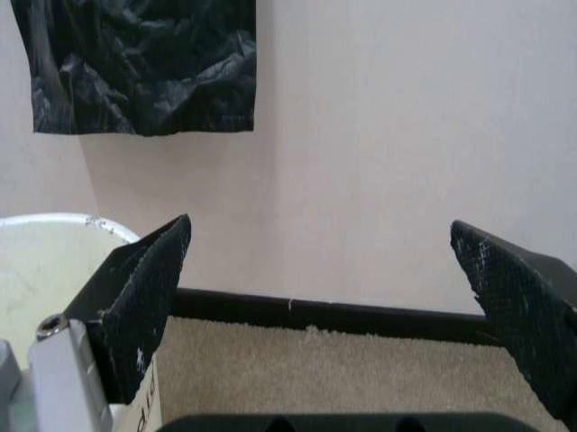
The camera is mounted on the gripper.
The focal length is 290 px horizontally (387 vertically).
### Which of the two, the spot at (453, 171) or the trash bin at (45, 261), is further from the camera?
the spot at (453, 171)

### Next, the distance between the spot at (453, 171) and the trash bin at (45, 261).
52.7 centimeters

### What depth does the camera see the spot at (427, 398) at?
46.8 centimeters

